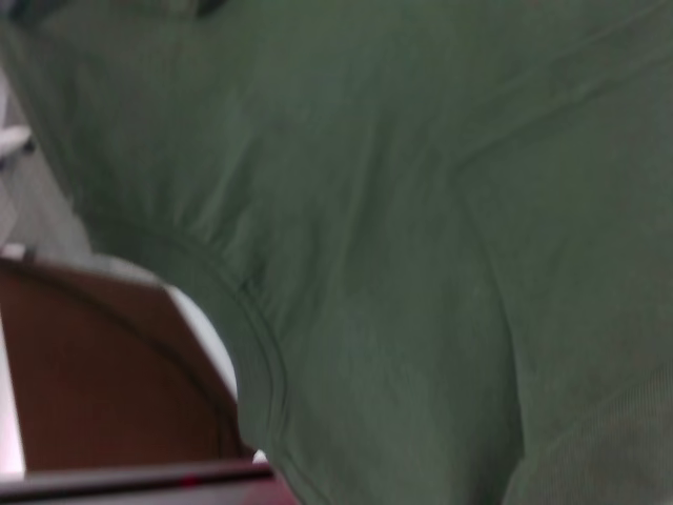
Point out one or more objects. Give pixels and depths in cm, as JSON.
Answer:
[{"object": "shirt", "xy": [421, 210], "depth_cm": 27.1}]

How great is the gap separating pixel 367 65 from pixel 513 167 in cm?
9.1

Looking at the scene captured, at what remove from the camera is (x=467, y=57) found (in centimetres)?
27.4

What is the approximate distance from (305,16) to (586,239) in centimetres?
18.6

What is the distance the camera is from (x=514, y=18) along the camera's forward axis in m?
0.265

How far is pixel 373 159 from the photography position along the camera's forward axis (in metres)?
0.287

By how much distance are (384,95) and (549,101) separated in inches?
2.93

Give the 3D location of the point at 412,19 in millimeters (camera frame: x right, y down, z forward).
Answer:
(32, -106, 291)

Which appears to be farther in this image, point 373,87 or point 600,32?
point 373,87

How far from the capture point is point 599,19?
24.8 centimetres

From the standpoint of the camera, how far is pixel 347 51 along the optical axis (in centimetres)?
30.9

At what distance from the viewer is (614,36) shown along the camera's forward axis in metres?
0.244

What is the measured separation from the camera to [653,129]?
0.230 m

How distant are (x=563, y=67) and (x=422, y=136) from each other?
62mm

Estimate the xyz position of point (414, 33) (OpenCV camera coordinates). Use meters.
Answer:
(0.033, -0.100, 0.290)

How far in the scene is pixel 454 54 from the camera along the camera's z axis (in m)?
0.278

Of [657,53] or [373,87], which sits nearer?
[657,53]
